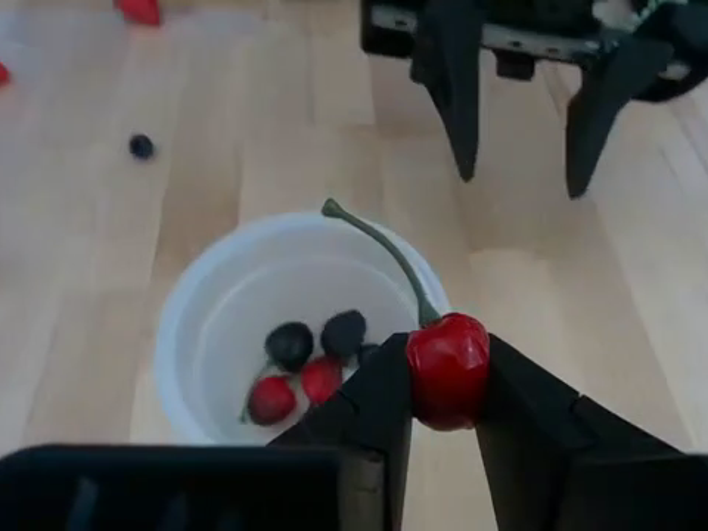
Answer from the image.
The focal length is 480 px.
1. Where in the image do you see a red cherry, and how far from the camera (in centimeters)?
(447, 366), 9cm
2. The point at (348, 108) from the point at (575, 70), distance? A rough figure will do.
19cm.
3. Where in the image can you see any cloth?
I can't tell, because I don't see any cloth.
